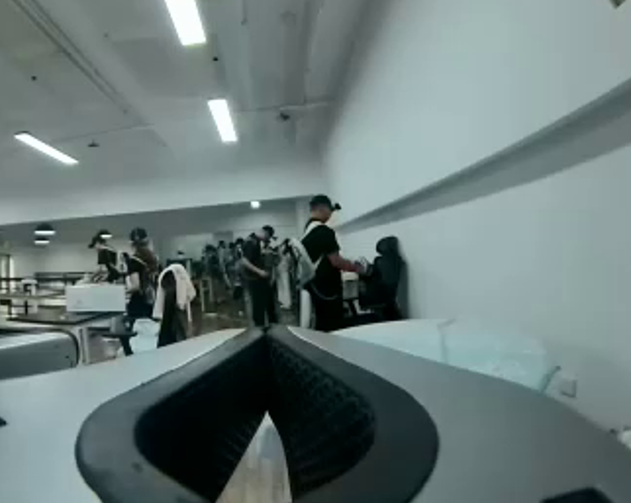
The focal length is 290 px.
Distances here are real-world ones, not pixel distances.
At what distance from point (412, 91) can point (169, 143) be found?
4.295 m

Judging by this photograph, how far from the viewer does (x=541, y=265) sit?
1.236 m

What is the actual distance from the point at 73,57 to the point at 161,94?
129.1 cm

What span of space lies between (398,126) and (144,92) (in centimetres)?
316.1

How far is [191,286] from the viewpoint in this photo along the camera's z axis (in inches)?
85.68

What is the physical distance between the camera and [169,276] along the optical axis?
203.9 centimetres

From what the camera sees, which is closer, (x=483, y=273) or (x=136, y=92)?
(x=483, y=273)

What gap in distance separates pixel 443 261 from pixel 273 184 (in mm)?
3500

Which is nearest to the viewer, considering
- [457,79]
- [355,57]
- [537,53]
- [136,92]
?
[537,53]

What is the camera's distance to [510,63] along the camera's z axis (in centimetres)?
96.7

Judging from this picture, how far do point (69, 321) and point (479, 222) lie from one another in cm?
305.5

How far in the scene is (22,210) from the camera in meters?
4.089

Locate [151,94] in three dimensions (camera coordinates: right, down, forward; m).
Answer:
(-2.107, -1.955, 3.081)

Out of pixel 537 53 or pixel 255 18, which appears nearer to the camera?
pixel 537 53

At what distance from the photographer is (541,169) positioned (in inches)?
44.18

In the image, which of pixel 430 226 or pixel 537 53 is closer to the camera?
pixel 537 53

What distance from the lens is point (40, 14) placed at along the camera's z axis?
4.347ft

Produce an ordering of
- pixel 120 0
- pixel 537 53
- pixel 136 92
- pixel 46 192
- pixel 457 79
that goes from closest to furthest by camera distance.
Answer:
pixel 537 53, pixel 457 79, pixel 120 0, pixel 136 92, pixel 46 192

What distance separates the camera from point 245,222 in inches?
205.86

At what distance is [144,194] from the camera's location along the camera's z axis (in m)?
4.582

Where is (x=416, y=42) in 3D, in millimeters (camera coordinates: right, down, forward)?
(678, -1264, 1524)

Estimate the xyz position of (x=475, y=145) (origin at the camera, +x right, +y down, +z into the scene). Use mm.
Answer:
(805, -486, 1334)

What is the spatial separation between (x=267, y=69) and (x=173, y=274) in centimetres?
250.3
